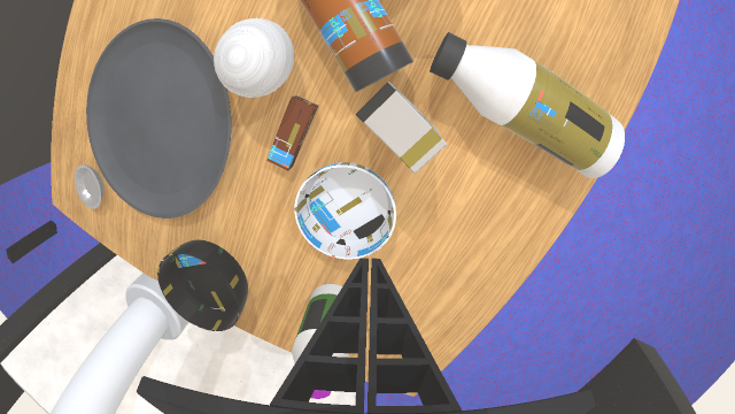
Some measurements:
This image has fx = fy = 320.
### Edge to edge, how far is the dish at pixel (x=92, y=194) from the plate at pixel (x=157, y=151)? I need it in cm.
around 1.5 cm

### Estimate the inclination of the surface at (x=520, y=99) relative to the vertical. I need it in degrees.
around 77 degrees

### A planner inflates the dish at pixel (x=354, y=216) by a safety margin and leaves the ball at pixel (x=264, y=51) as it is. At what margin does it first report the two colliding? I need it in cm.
around 6.5 cm

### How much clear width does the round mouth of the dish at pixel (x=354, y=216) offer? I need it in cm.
around 7.4 cm

